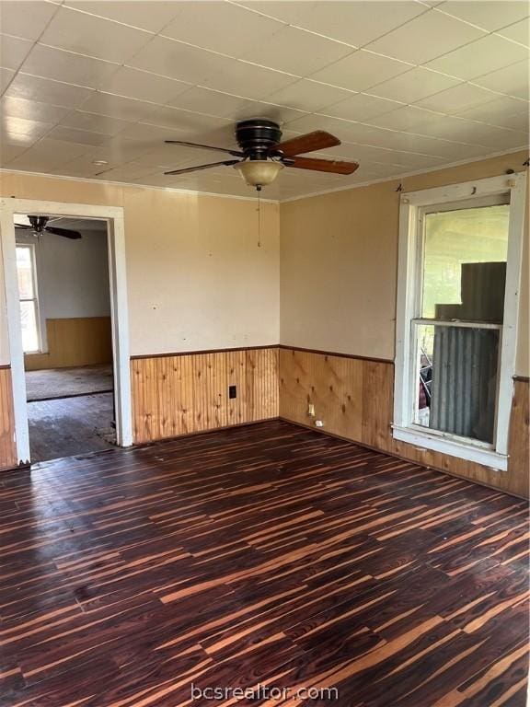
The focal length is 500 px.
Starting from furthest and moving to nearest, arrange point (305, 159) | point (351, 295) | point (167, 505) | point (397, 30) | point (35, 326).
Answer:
point (35, 326) → point (351, 295) → point (167, 505) → point (305, 159) → point (397, 30)

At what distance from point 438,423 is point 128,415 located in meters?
2.82

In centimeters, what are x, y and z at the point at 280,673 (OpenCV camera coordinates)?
(6, 127, 197)

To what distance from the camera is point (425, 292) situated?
13.8 feet

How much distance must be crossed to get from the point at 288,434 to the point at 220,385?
0.89 meters

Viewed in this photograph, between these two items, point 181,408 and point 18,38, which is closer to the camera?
point 18,38

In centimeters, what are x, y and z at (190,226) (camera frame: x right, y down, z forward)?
(-74, -128, 500)

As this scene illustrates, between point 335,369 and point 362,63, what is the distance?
10.5 feet

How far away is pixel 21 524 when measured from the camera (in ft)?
10.5

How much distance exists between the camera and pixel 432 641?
2143mm

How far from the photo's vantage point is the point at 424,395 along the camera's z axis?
443cm

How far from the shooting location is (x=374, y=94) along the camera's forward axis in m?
2.45

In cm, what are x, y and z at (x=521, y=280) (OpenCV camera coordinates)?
(176, -50, 343)

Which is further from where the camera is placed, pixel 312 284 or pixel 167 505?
pixel 312 284

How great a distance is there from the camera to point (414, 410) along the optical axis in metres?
4.38

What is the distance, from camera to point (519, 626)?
7.35ft

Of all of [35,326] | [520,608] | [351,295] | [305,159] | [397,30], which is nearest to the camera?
[397,30]

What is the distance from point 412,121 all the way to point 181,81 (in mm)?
1355

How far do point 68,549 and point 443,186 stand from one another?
366cm

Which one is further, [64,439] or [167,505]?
[64,439]

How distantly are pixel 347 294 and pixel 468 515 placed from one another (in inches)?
90.0

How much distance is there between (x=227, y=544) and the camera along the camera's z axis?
2.94m

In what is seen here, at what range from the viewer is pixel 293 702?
184 cm
